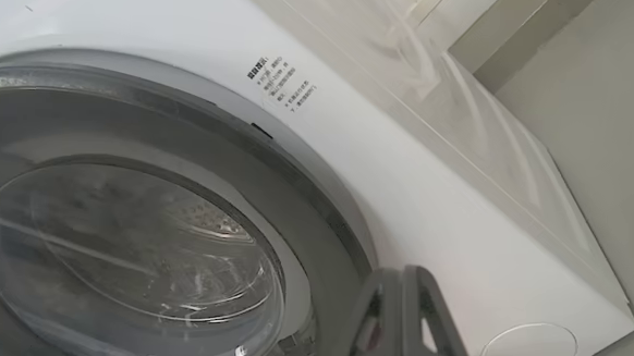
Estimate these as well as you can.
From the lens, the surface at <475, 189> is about 464 mm away.
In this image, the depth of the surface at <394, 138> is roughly 443 mm.
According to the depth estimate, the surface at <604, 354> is 578 mm from the camera.
